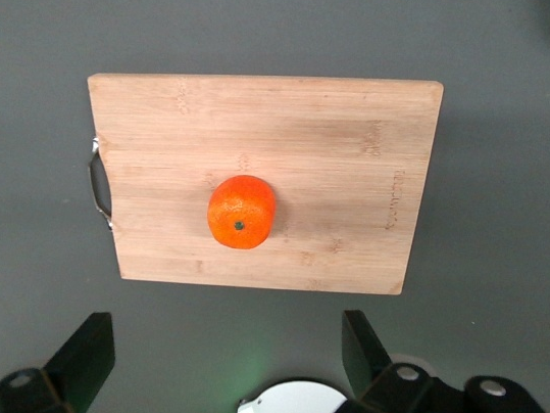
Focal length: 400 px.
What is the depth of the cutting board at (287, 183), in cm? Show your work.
Actual span ≈ 32.6 cm
Edges: (108, 178), (422, 188)
Span in the image = √((422 - 108)² + (188 - 178)²) = 314 px
Depth = focal length × actual span / span in the image = 400 × 32.6 / 314 = 41.5 cm
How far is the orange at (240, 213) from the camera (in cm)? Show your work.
Actual span ≈ 7.1 cm
Edges: (233, 247), (248, 176)
Span in the image = √((248 - 233)² + (247 - 176)²) = 73 px
Depth = focal length × actual span / span in the image = 400 × 7.1 / 73 = 38.9 cm
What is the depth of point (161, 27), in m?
0.363
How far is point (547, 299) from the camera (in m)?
0.450
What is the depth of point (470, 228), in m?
0.421
